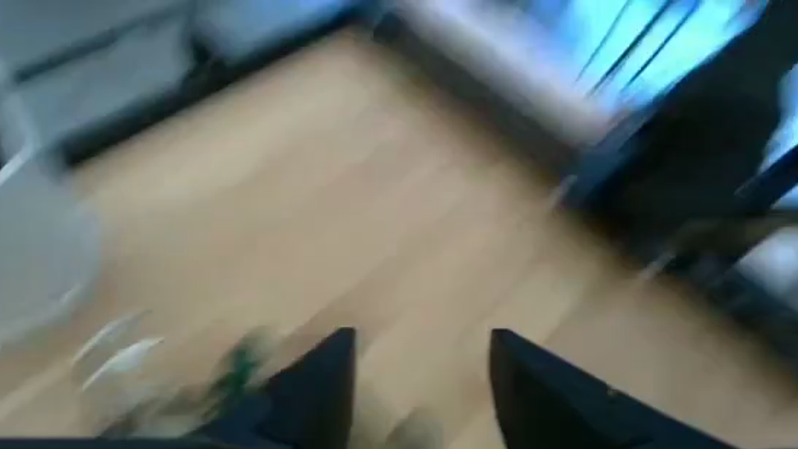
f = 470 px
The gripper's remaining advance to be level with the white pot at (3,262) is 15.4 centimetres.
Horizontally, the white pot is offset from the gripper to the left.
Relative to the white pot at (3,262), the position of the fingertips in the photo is lower.
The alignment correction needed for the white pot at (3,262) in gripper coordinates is 22.6 centimetres to the left and 3.4 centimetres down.
